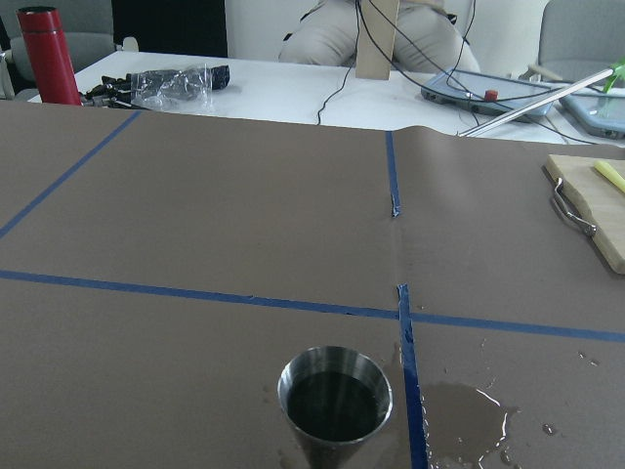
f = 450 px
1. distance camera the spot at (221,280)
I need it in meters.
0.416 m
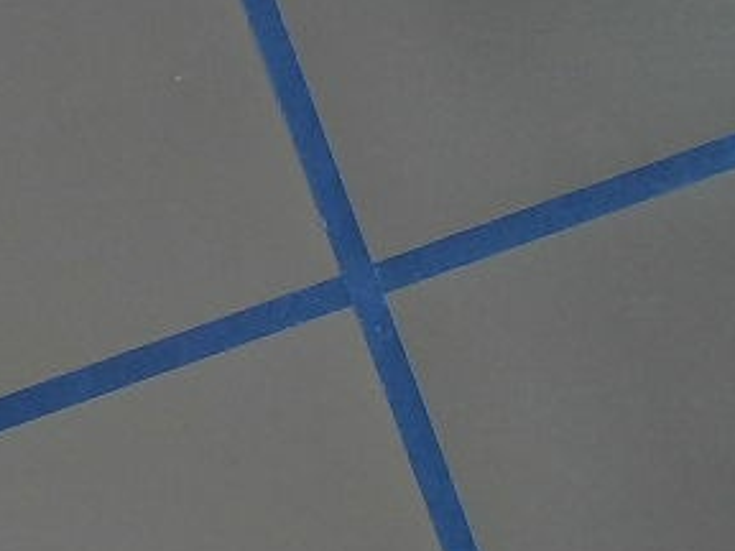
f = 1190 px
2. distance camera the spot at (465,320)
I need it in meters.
0.367 m
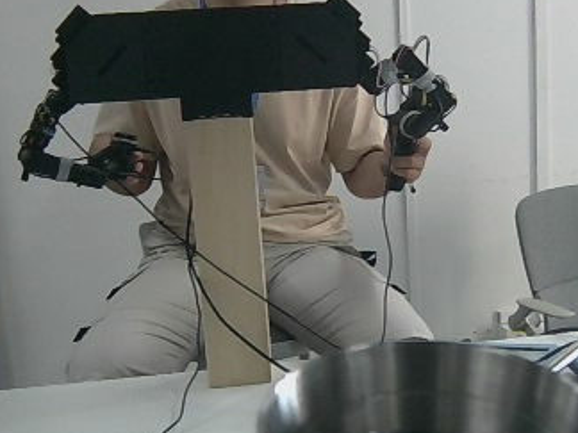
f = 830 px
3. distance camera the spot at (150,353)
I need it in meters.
1.400 m
